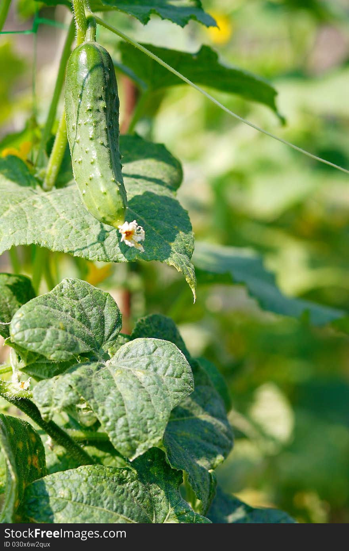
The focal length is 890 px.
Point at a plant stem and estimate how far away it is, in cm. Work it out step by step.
Position in the image: (56, 91)
Opposite edges: (38, 163), (73, 19)
Size in the image = √((73 - 38)² + (163 - 19)²) = 148 px
Physical size ≈ 9.5 cm
Distance from the camera = focal length · physical size / size in the image = 890 · 9.5 / 148 = 57.1 cm
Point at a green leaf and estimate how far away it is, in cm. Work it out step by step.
Position in the image: (192, 418)
Opposite edges: (162, 316), (209, 504)
Size in the image = √((209 - 162)² + (504 - 316)²) = 194 px
Physical size ≈ 11.4 cm
Distance from the camera = focal length · physical size / size in the image = 890 · 11.4 / 194 = 52.3 cm
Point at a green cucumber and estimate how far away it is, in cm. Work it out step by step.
Position in the image: (94, 131)
Opposite edges: (88, 29), (104, 223)
Size in the image = √((104 - 88)² + (223 - 29)²) = 195 px
Physical size ≈ 10.3 cm
Distance from the camera = focal length · physical size / size in the image = 890 · 10.3 / 195 = 47.0 cm
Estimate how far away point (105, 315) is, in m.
0.471
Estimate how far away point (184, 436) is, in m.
0.514
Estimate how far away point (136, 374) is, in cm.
44.5
